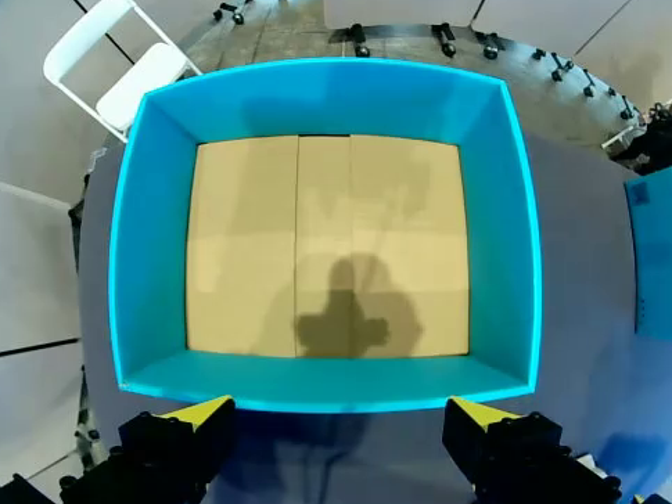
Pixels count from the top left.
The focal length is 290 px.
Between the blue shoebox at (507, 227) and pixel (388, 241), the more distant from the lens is pixel (388, 241).
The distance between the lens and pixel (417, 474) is 0.305m.
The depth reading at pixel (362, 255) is 0.340m.
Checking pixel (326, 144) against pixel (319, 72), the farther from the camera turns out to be pixel (326, 144).
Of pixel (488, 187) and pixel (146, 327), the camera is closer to pixel (146, 327).
